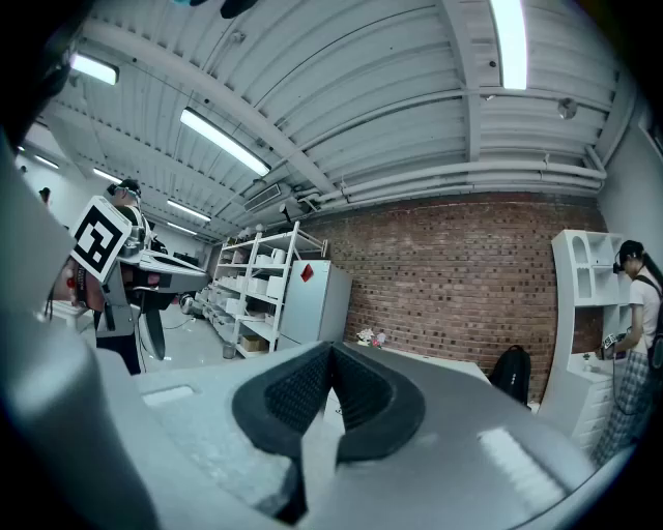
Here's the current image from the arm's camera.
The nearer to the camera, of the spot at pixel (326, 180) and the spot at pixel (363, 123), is the spot at pixel (363, 123).
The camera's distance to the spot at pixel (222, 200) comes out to 10.7 feet.
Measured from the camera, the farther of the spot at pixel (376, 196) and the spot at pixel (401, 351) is the spot at pixel (376, 196).
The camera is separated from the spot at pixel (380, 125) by 4.3 feet.
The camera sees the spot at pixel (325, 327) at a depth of 4.8 feet.
